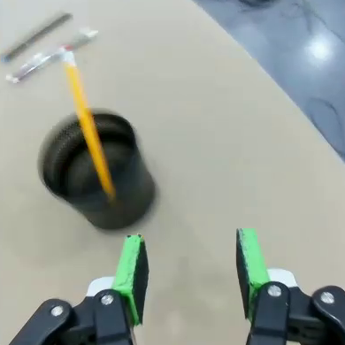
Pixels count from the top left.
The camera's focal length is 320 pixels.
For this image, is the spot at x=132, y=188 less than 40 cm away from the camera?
yes
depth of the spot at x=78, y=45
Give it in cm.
It's roughly 43.3 cm from the lens.
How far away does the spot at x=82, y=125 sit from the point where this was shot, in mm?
Its depth is about 257 mm.
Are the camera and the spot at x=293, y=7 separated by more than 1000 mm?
yes
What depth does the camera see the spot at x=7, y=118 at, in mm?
It's about 393 mm away.
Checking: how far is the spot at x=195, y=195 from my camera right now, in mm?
The camera is 322 mm from the spot at x=195, y=195.
